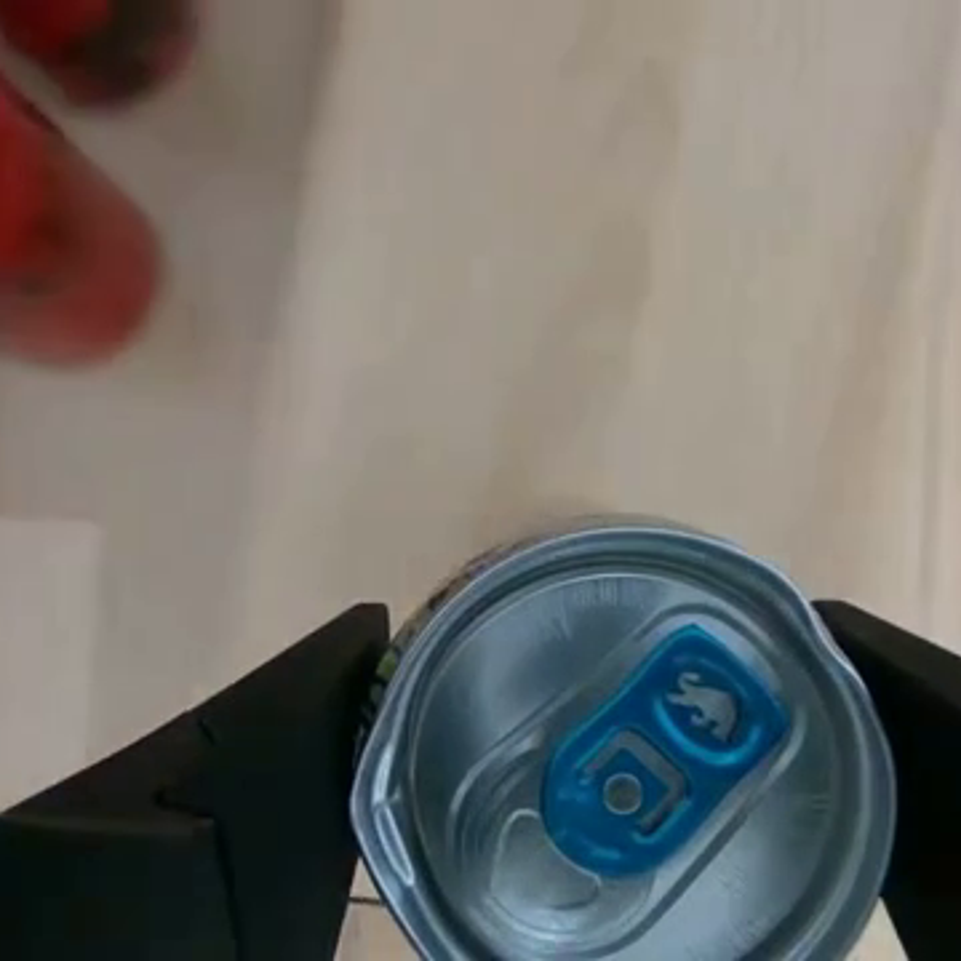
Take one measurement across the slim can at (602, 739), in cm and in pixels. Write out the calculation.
Real size: about 4.7 cm
Edge pixels: (367, 739), (884, 739)
Apparent size = 884 - 367 = 517 px
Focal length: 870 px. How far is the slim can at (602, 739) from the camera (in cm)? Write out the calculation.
Distance from the camera = focal length * real size / apparent size = 870 * 4.7 / 517 = 7.9 cm
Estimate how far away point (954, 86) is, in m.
0.277
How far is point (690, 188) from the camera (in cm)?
26.2
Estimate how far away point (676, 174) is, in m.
0.261
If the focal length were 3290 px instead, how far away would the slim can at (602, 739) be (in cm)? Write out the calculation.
Distance from the camera = focal length * real size / apparent size = 3290 * 4.7 / 517 = 29.9 cm
